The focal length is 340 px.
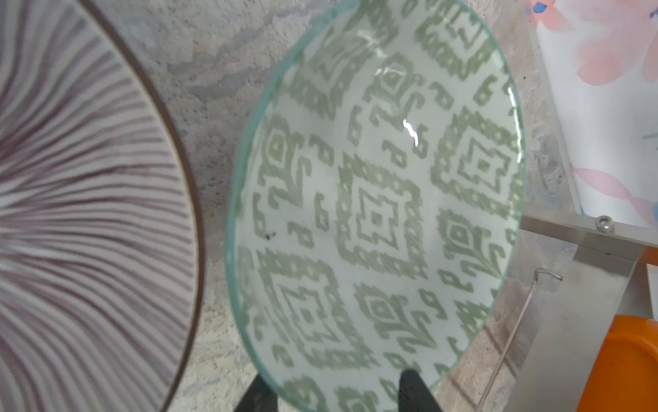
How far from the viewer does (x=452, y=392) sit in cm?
23.9

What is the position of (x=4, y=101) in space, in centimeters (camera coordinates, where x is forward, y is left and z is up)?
(7.4, 6.8, 2.1)

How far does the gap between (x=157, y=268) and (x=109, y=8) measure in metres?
0.075

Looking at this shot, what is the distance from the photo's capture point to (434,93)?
0.122 meters

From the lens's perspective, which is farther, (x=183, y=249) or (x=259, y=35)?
(x=259, y=35)

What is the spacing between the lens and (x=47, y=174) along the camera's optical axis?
8.2cm

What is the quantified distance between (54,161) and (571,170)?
0.386 m

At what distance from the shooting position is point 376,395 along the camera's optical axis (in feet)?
0.363

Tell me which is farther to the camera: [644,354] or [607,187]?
[607,187]

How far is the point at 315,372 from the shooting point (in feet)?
0.337

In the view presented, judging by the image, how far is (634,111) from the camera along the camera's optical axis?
254mm

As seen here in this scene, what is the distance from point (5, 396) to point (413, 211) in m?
0.131

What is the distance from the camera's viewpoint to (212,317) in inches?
5.19

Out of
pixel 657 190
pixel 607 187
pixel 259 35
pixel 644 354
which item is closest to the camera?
pixel 259 35

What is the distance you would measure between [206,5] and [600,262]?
24.3 centimetres

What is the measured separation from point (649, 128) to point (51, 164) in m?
0.365

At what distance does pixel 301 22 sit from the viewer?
129 mm

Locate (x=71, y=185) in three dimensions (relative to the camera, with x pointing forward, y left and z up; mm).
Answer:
(82, 60, 5)

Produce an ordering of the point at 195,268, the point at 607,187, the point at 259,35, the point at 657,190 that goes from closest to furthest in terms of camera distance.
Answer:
the point at 195,268 < the point at 259,35 < the point at 657,190 < the point at 607,187

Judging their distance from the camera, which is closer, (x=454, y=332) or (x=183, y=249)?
(x=183, y=249)

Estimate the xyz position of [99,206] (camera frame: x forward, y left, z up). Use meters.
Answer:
(0.081, 0.053, 0.000)

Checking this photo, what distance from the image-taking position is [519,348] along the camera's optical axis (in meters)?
0.289

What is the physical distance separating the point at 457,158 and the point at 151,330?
11.6 cm
